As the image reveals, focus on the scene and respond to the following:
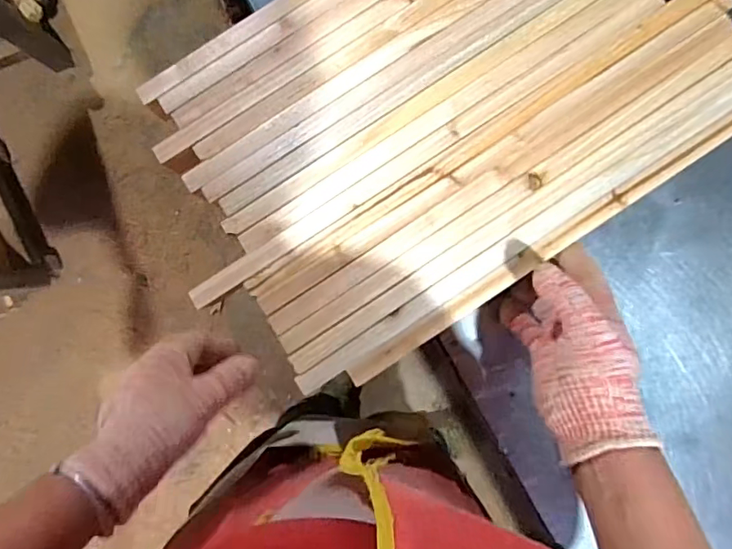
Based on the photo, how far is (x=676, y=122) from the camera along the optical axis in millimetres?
495

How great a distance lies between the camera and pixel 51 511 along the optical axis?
0.33 metres

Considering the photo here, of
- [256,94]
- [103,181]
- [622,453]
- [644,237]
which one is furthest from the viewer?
[103,181]

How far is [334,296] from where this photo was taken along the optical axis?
0.47m

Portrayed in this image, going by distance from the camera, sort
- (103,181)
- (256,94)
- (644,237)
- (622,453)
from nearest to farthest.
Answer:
1. (622,453)
2. (256,94)
3. (644,237)
4. (103,181)

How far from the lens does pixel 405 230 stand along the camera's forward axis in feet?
1.56

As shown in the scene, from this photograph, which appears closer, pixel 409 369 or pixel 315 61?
pixel 315 61

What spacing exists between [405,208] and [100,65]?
1140 mm

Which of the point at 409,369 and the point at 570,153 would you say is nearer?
the point at 570,153

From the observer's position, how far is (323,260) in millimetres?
471

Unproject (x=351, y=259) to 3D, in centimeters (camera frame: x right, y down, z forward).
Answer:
(-1.5, -1.6, 47.3)

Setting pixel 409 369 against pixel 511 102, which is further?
pixel 409 369

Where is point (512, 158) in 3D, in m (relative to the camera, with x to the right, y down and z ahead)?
(0.131, -0.108, 0.480)

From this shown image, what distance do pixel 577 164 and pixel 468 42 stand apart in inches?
5.91

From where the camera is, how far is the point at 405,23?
0.47 m

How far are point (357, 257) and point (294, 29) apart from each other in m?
0.22

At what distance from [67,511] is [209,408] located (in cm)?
10.8

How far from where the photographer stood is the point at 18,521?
0.32 metres

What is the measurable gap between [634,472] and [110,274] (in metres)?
1.19

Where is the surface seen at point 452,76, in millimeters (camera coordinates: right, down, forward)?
(79, -185, 472)

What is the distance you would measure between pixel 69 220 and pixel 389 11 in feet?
3.57

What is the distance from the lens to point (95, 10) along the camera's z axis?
3.957 ft

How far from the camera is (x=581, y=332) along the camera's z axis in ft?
1.32
